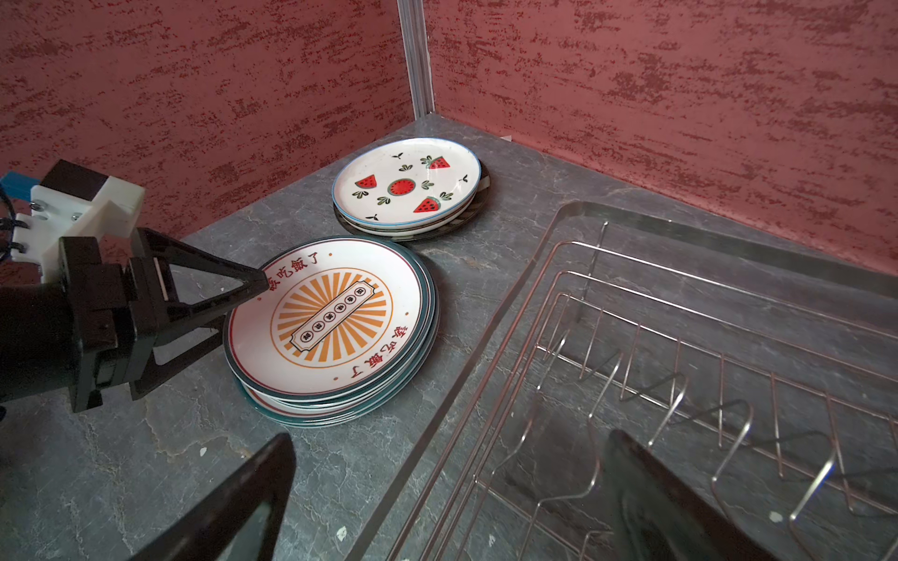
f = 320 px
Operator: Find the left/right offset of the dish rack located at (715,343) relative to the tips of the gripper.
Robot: 24.5 cm to the right.
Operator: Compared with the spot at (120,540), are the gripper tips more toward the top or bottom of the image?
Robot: Top.
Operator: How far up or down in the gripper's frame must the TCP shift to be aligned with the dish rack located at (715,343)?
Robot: 9.2 cm down.
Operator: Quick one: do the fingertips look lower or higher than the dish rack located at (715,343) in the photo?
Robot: Lower.
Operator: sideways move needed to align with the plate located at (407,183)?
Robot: 4.6 cm to the left.
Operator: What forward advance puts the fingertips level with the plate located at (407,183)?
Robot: 39.2 cm.
